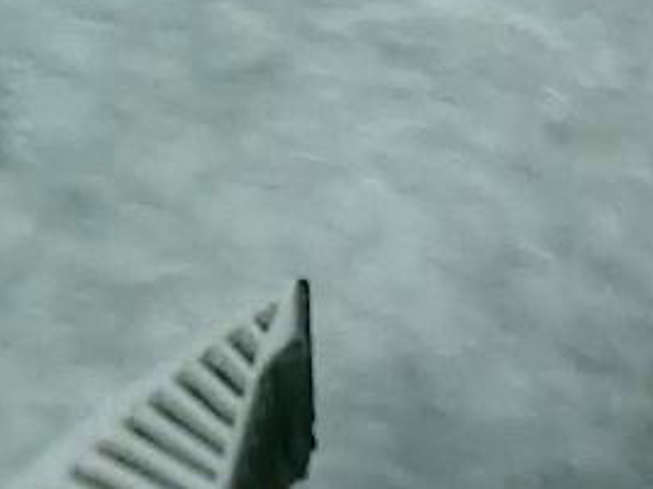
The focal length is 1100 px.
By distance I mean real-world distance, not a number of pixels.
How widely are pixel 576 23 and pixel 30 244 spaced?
0.125 meters

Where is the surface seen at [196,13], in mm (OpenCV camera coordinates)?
(-27, -47, 223)

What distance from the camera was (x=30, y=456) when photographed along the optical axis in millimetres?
182

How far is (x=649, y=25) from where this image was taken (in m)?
0.242

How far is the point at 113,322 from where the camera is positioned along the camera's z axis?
0.193 meters

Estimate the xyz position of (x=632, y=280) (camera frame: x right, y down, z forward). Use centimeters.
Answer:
(6.0, 0.7, 21.2)

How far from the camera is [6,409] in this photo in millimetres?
184

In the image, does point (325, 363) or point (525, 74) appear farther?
point (525, 74)

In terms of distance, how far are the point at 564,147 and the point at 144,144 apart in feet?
0.276

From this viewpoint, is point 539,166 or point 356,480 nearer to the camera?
point 356,480

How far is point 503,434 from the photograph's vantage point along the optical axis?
0.195 meters

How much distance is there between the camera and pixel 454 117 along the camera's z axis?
0.222 meters

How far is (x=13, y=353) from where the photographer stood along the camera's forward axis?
0.618ft

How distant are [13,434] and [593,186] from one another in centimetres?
11.7

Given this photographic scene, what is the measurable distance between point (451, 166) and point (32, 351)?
0.085 metres

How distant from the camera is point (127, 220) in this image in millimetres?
202

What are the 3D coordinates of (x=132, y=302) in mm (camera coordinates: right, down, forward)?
(-33, 10, 195)

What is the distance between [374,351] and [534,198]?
47mm

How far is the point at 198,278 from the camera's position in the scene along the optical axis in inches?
7.82

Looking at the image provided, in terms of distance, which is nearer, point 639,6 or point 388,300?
point 388,300
